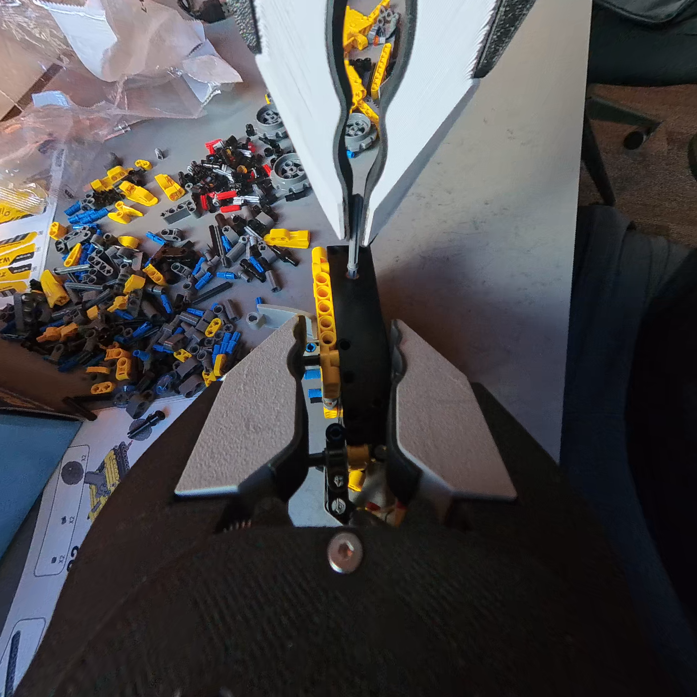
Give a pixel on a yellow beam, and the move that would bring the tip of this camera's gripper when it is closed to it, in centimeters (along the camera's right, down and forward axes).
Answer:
(325, 298), offset (-1.0, -0.8, -1.8)

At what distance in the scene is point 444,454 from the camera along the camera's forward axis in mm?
71

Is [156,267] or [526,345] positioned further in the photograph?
[156,267]

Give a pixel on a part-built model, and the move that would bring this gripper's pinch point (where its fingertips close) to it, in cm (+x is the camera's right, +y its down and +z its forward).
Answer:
(356, 339), offset (0.4, 1.1, -1.8)

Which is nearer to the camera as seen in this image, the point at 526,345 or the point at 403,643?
the point at 403,643

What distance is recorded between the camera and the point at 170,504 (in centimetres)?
6.0

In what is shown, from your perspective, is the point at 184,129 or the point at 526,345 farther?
the point at 184,129

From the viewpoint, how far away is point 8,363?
222mm

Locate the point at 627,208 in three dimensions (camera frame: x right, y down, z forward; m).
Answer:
(0.939, -0.470, 0.983)

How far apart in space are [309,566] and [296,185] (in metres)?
0.259

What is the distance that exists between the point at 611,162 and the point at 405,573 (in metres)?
1.537

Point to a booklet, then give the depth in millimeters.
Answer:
(75, 501), 182 millimeters

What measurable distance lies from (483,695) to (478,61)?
0.412 ft

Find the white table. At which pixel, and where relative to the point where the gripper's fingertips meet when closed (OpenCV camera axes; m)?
(490, 226), offset (0.108, -0.078, 0.069)

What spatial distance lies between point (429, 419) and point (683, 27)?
1.053 metres

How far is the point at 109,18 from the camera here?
23.4 centimetres

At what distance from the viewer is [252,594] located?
45 millimetres

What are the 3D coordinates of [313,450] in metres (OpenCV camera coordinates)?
(-0.021, 0.063, 0.180)

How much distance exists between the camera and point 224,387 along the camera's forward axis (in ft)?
0.296

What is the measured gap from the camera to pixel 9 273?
0.829 ft

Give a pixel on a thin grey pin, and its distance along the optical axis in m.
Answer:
(354, 241), 0.132 m

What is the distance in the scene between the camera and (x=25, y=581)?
167mm
